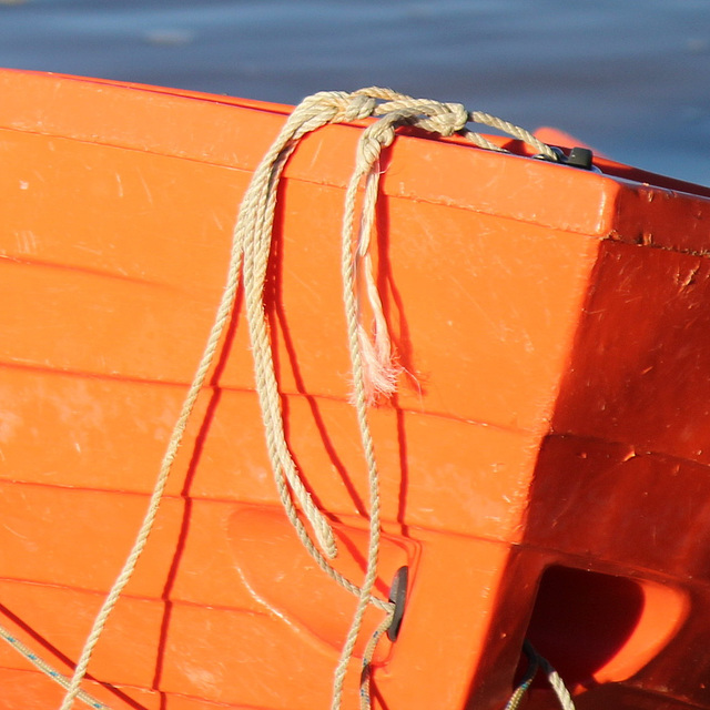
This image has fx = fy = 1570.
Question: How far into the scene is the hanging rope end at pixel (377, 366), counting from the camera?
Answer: 1.27 meters

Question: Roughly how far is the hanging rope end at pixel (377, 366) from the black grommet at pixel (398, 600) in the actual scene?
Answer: 0.25 meters

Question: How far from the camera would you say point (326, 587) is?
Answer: 1.45 meters

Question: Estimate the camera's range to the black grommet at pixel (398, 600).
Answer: 1.40 meters

